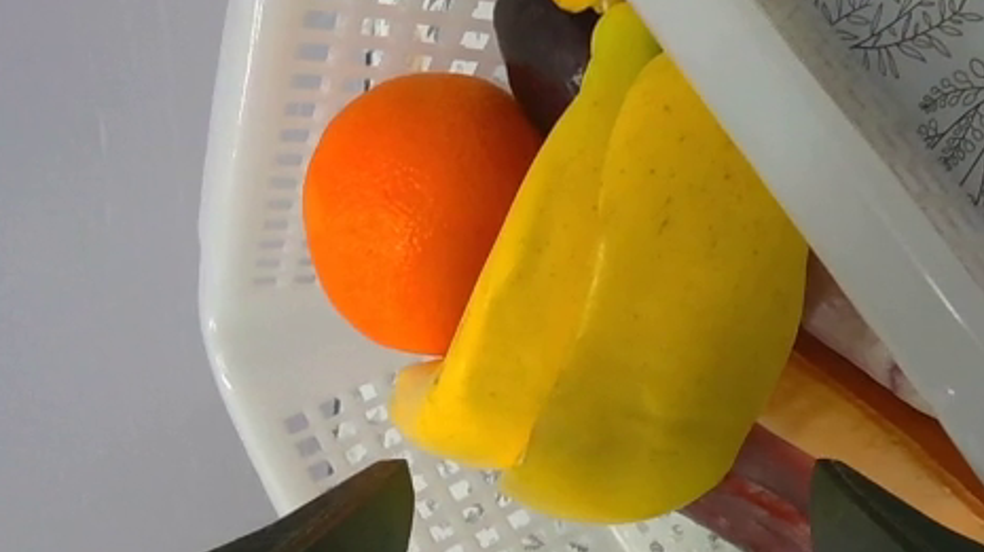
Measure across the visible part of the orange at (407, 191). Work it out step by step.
Actual span ≈ 7.0 cm
Edges: (348, 321), (460, 75)
Apparent span = √((460 - 348)² + (321 - 75)²) = 270 px
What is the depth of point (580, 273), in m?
0.148
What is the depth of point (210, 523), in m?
0.576
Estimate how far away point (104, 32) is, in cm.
32.0
